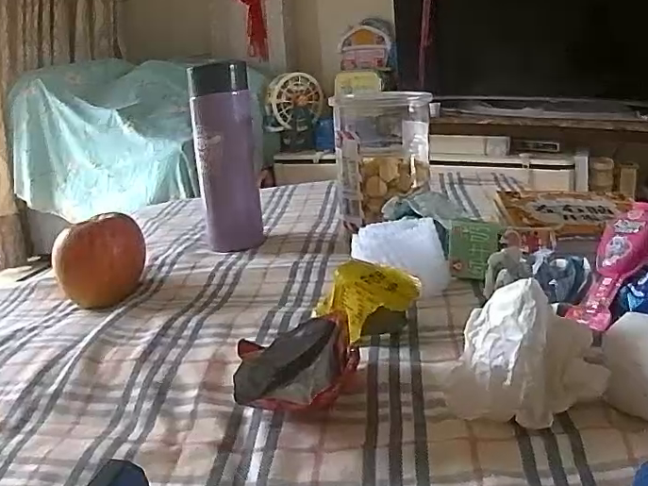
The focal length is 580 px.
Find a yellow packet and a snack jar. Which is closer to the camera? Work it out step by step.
Yellow packet: at (360, 291), depth ≈ 37.1 cm
Snack jar: at (381, 128), depth ≈ 54.1 cm
Compare the depths: 37.1 < 54.1
Closer to the camera: yellow packet
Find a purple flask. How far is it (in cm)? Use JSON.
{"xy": [219, 86], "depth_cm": 53.4}
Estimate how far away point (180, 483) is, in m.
0.267
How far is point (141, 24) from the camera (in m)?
2.530
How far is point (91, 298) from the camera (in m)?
0.469
